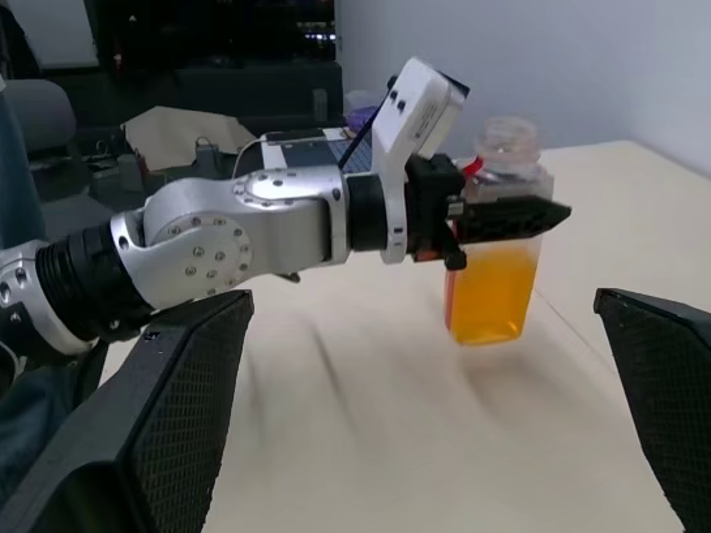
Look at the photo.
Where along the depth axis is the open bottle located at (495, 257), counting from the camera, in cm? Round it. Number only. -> 35
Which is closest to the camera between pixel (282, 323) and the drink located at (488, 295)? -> drink located at (488, 295)
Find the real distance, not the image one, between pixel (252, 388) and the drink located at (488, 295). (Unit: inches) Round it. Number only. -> 7
